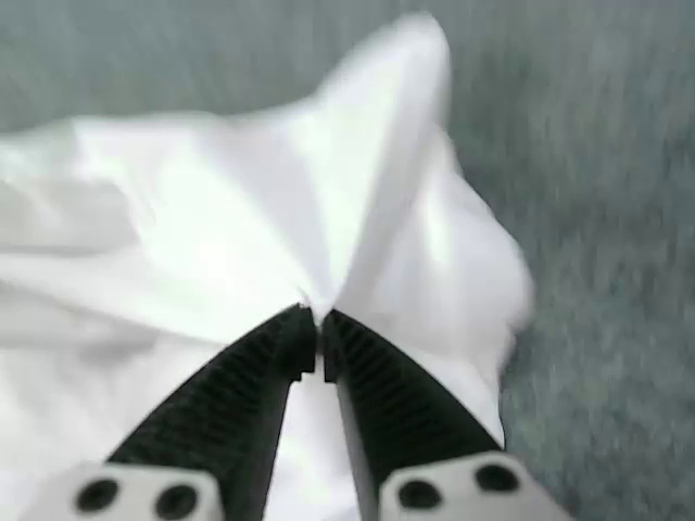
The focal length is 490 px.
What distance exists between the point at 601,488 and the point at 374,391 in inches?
7.27

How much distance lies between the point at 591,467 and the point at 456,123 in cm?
17.1

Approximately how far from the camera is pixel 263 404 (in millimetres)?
98

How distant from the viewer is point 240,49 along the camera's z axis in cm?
24.6

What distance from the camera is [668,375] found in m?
0.223

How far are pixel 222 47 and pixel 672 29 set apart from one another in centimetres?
21.1

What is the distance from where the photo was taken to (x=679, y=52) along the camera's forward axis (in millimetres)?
222

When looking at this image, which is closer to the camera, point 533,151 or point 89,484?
point 89,484

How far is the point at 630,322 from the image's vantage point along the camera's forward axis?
0.225m

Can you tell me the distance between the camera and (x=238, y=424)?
0.091m

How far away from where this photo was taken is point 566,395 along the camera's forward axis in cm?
22.9

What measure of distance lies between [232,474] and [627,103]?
231mm

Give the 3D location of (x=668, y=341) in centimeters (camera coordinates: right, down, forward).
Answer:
(14.7, 3.9, 22.3)

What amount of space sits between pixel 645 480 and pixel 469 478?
0.202 metres

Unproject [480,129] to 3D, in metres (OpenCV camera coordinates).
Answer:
(0.066, -0.059, 0.232)

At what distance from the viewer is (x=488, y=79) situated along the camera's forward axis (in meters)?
0.232

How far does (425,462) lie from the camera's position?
8.2 cm

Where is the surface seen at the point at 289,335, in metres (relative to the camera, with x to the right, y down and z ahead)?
(-0.013, 0.020, 0.122)

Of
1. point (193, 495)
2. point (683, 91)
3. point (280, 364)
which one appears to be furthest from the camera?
point (683, 91)

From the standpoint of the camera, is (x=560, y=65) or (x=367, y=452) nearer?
(x=367, y=452)

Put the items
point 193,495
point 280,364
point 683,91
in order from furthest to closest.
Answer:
point 683,91 → point 280,364 → point 193,495

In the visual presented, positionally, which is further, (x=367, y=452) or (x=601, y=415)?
(x=601, y=415)

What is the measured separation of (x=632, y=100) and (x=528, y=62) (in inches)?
1.95
